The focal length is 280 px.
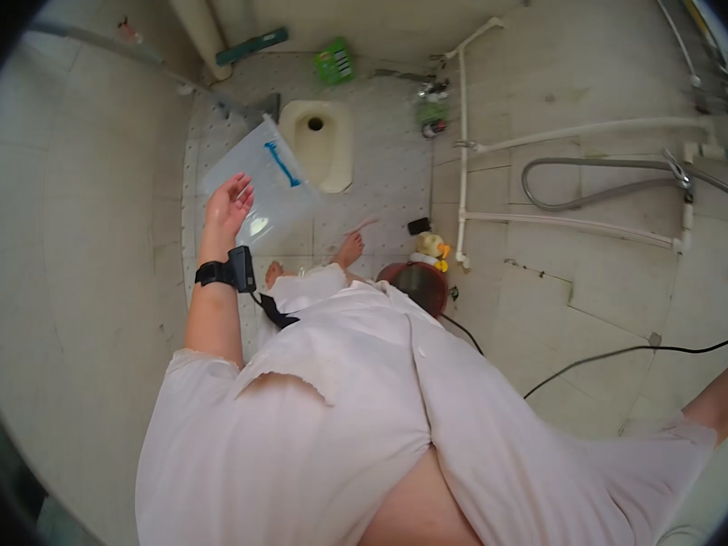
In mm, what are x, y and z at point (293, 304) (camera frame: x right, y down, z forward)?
(-126, 57, 489)

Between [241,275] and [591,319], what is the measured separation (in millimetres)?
796

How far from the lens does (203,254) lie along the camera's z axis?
41.1 cm

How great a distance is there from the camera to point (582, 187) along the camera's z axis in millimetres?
545

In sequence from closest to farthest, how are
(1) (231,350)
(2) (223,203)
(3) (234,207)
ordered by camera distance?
(1) (231,350)
(2) (223,203)
(3) (234,207)

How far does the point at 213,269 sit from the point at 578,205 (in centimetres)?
83.1

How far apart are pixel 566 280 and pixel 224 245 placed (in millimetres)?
808

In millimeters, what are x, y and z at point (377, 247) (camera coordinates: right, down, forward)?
(69, -129, 1400)

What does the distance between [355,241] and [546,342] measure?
3.195ft

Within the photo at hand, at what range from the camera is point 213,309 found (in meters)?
0.352

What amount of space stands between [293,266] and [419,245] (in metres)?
0.633

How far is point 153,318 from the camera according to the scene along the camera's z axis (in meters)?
0.886

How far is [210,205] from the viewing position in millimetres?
430

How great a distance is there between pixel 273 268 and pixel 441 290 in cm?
80.9

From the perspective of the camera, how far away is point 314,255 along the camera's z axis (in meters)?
1.345

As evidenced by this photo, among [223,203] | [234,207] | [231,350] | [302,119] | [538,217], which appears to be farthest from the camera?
[302,119]

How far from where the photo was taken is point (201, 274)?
0.383 m

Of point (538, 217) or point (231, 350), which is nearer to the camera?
point (231, 350)

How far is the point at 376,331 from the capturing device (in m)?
0.300

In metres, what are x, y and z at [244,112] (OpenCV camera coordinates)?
(-0.503, -0.659, 0.941)

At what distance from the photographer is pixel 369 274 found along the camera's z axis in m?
1.418

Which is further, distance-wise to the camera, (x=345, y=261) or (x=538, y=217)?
(x=345, y=261)

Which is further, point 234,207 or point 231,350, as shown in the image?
point 234,207
